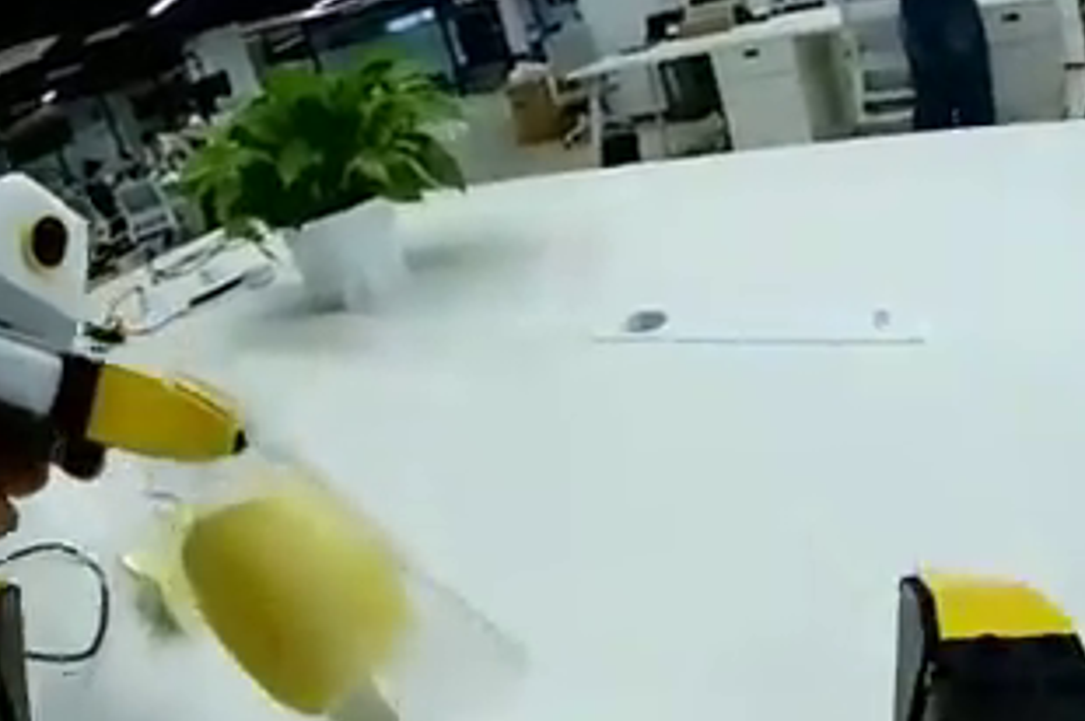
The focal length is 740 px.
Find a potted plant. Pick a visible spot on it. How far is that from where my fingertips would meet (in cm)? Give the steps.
Where the fingertips would meet: pixel (523, 567), depth ≈ 12.8 cm
Potted plant: pixel (327, 148), depth ≈ 87.7 cm
Forward = object depth - fingertip depth = 87.7 - 12.8 = 74.9 cm
Right of the fingertips ≈ -17.5 cm
Down from the fingertips ≈ -19.8 cm
Distance = √(forward² + right² + down²) = √(74.9² + (-17.5)² + (-19.8)²) = 79.4 cm
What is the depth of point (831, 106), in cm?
297.8
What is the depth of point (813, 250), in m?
0.665
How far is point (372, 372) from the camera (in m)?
0.723
